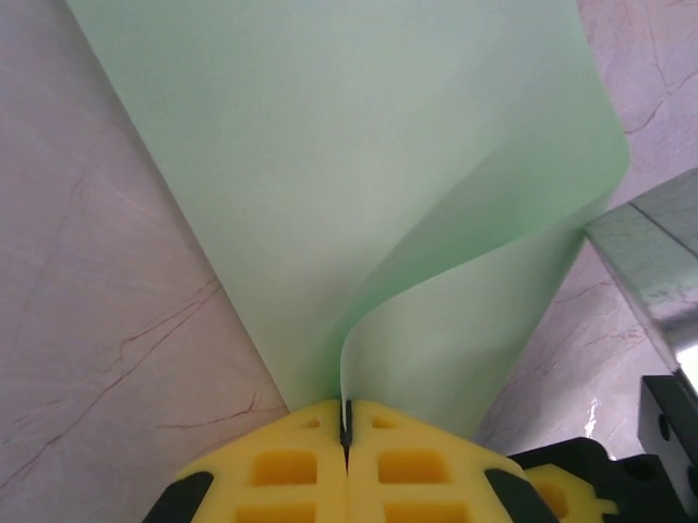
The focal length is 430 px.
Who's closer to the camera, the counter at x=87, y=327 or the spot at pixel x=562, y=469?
counter at x=87, y=327
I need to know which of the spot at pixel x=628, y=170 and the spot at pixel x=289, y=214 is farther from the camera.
spot at pixel x=628, y=170
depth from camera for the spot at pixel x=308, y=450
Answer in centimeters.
6.9
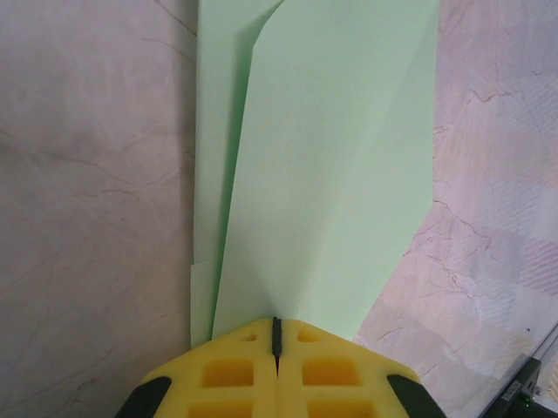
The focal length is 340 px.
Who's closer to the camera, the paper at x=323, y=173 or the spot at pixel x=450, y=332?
paper at x=323, y=173
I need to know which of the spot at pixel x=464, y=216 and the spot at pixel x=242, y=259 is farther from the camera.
spot at pixel x=464, y=216
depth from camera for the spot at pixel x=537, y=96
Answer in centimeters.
21.1
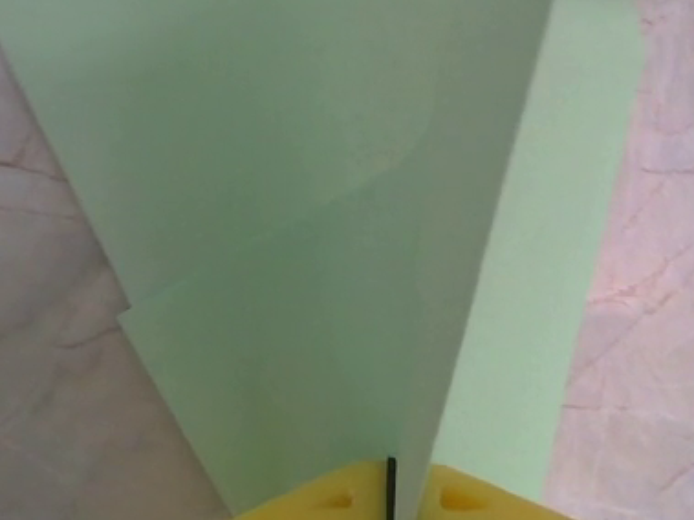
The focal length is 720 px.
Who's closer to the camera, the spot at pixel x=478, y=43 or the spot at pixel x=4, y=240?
spot at pixel x=4, y=240
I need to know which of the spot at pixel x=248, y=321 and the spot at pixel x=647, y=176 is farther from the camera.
spot at pixel x=647, y=176
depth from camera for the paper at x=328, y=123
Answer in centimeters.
10.3
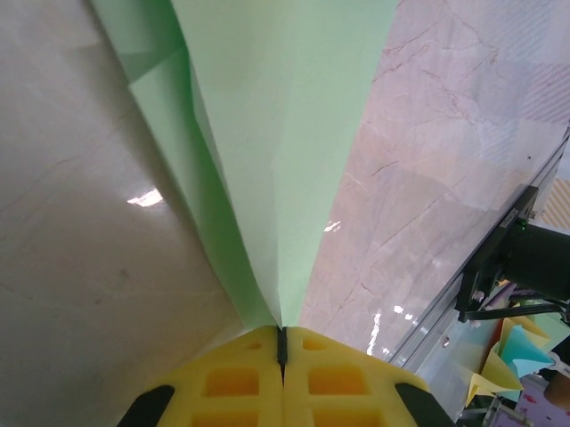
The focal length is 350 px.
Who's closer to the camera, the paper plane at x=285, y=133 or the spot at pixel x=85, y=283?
spot at pixel x=85, y=283
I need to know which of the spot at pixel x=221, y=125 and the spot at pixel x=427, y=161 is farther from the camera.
spot at pixel x=427, y=161
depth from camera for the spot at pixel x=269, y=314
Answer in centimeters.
10.4
